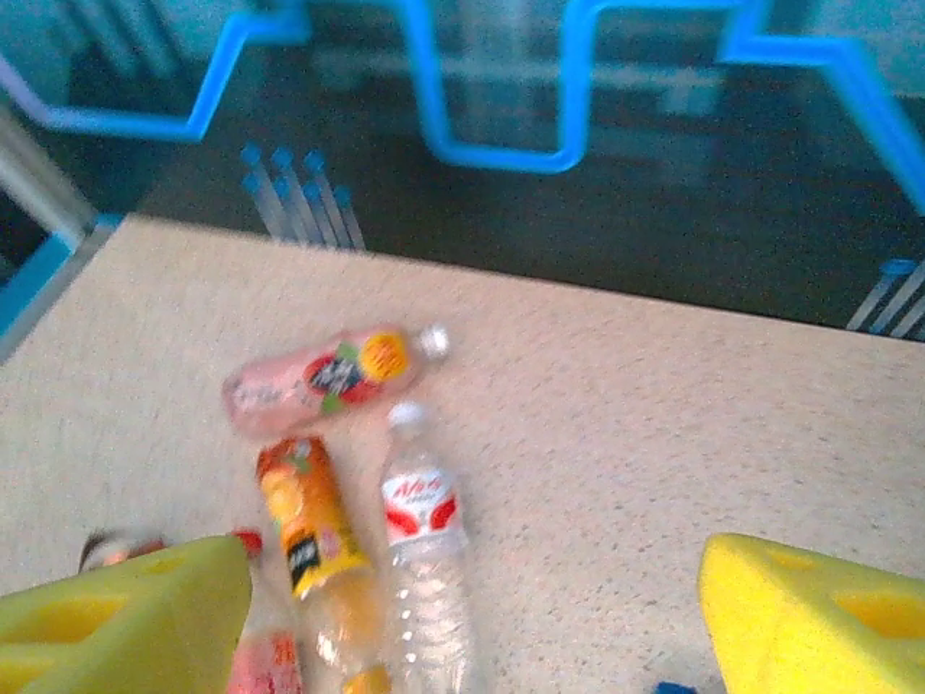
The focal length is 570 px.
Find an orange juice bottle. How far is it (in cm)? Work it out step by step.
Location: (341, 610)
Edge pixels: (291, 579), (366, 557)
Size in pixels = √((366 − 291)² + (579 − 557)²) = 78 px
Actual size ≈ 5.5 cm
Distance from the camera = focal length × actual size ÷ size in pixels = 570 × 5.5 ÷ 78 = 40.2 cm
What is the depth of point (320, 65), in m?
0.460
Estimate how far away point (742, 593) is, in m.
0.080
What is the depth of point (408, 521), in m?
0.411
